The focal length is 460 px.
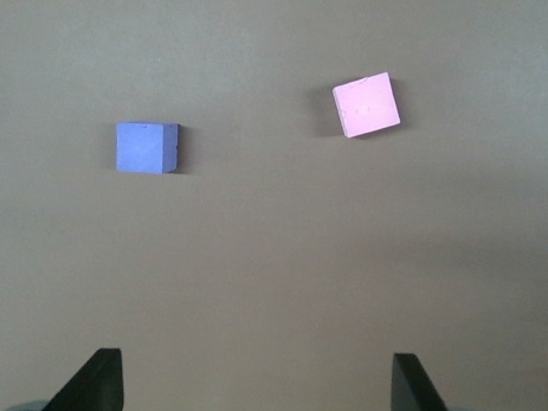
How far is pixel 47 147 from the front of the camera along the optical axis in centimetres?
63.3

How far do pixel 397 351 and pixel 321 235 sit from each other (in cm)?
20.0

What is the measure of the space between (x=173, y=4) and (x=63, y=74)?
17.4 centimetres

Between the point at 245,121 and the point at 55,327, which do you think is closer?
the point at 245,121

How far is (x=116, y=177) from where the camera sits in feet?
2.07

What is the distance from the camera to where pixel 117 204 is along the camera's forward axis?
0.64m

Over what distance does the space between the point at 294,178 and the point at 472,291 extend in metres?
0.29

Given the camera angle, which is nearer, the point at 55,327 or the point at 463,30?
the point at 463,30

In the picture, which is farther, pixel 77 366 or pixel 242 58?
pixel 77 366

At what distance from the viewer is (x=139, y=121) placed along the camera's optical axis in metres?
0.61

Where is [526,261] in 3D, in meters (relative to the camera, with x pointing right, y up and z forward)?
(0.335, -0.074, 0.597)

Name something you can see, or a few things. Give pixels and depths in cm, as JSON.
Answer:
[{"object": "loose purple block", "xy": [146, 146], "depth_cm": 55.9}, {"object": "loose pink block", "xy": [367, 104], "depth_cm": 52.0}]

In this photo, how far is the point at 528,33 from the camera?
1.775 feet

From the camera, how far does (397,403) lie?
0.474 ft

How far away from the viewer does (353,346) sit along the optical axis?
25.48 inches

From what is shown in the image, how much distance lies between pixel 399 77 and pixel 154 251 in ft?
1.32

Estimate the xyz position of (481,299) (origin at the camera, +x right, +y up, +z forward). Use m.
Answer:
(0.282, -0.127, 0.614)

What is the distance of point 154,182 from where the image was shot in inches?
24.72
